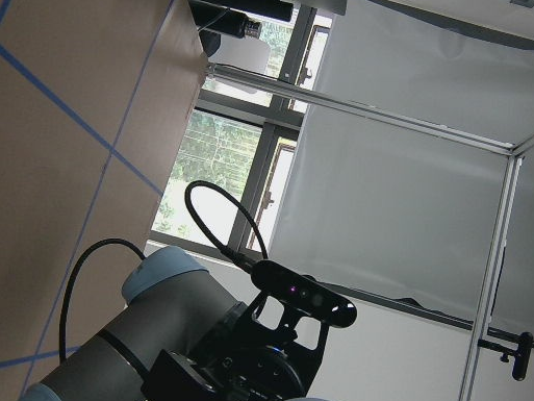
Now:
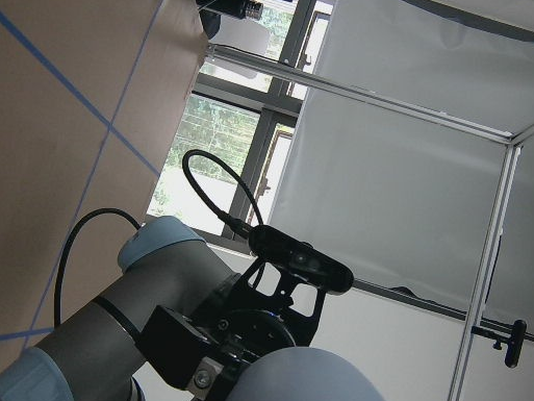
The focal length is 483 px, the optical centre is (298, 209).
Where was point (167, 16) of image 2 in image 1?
[167, 38]
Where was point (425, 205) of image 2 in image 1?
[428, 215]
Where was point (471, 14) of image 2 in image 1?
[469, 24]
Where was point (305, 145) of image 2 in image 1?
[307, 159]
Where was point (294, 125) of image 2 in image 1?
[296, 139]
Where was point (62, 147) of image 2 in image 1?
[65, 173]
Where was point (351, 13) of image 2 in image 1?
[350, 26]
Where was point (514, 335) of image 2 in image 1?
[521, 348]
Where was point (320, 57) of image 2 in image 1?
[320, 71]
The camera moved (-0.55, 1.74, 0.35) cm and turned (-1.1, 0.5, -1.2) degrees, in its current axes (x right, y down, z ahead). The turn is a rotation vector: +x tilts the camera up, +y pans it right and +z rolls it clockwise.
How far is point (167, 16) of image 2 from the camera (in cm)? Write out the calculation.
In image 1: (167, 38)
Lens distortion: small
Without the rotation = (167, 38) rotated by (1.1, -0.5, 1.2) degrees = (165, 24)
Parallax in y = 24 − 16 = 8 px, too small to triangulate
Depth by eye ≈ 101.7 cm
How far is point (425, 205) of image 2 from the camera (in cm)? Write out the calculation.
In image 1: (428, 215)
Lens distortion: small
Without the rotation = (428, 215) rotated by (1.1, -0.5, 1.2) degrees = (423, 208)
Parallax in y = 208 − 205 = 3 px, too small to triangulate
Depth by eye ≈ 265.0 cm
